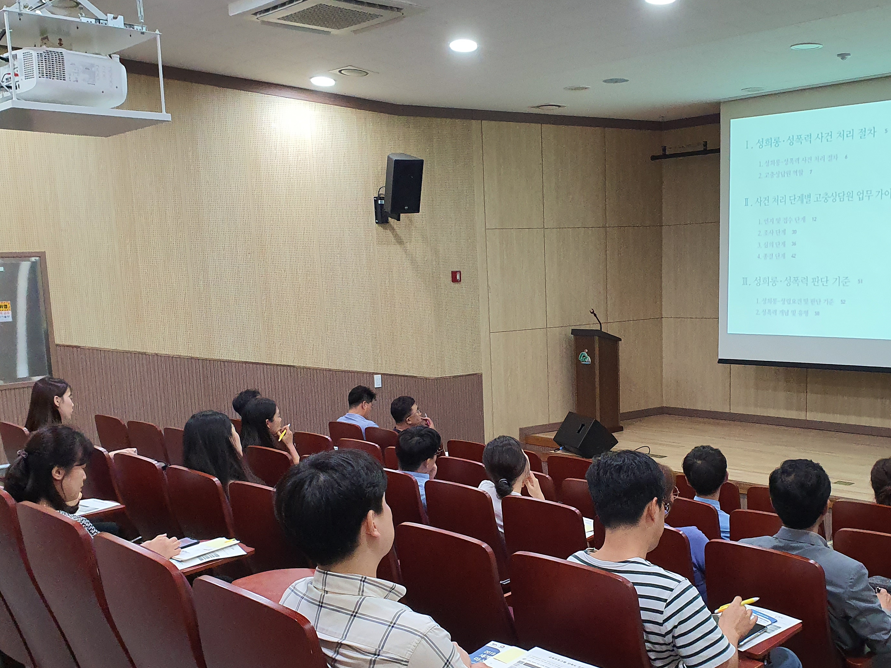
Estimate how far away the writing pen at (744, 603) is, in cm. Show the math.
Edges: (715, 611), (759, 598)
Physical span parallel to the image plane ≈ 13.7 cm
Span in the image = √((759 - 715)² + (611 - 598)²) = 46 px
Focal length ≈ 970 px
Distance = focal length × physical span / span in the image = 970 × 13.7 / 46 = 288.9 cm
